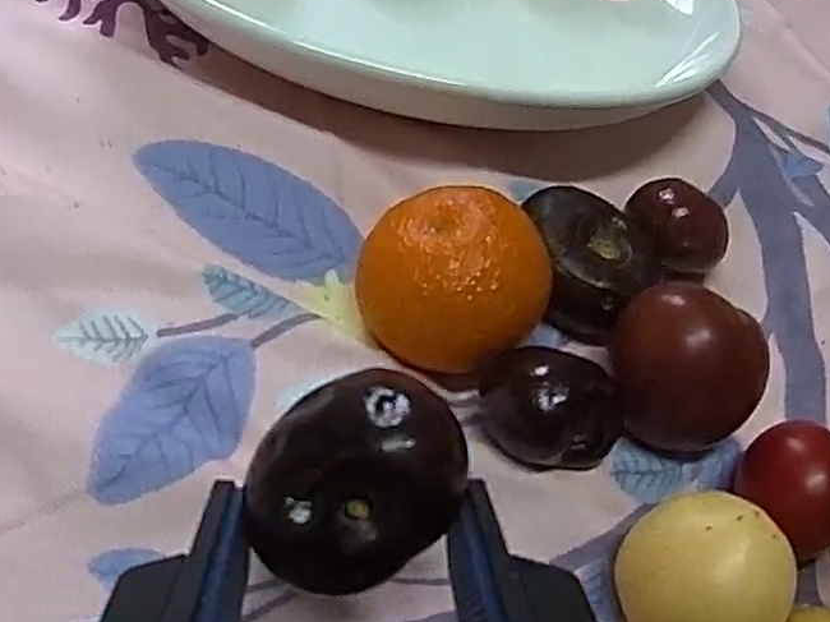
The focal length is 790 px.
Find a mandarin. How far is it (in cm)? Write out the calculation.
Pixel: (451, 280)
Edges: (380, 349), (521, 208)
Span in pixels = √((521 − 380)² + (349 − 208)²) = 199 px
Real span ≈ 4.7 cm
Distance = focal length × real span ÷ span in pixels = 790 × 4.7 ÷ 199 = 18.7 cm
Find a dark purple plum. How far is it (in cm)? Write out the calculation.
Pixel: (355, 491)
Edges: (257, 556), (448, 408)
Span in pixels = √((448 − 257)² + (556 − 408)²) = 242 px
Real span ≈ 3.5 cm
Distance = focal length × real span ÷ span in pixels = 790 × 3.5 ÷ 242 = 11.4 cm
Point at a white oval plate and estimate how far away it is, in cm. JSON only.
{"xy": [474, 54], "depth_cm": 26.8}
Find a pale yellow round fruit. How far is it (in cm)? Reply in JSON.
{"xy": [706, 580], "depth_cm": 12.9}
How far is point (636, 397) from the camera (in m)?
0.17
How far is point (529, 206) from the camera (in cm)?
20.2
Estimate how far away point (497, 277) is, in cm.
17.1
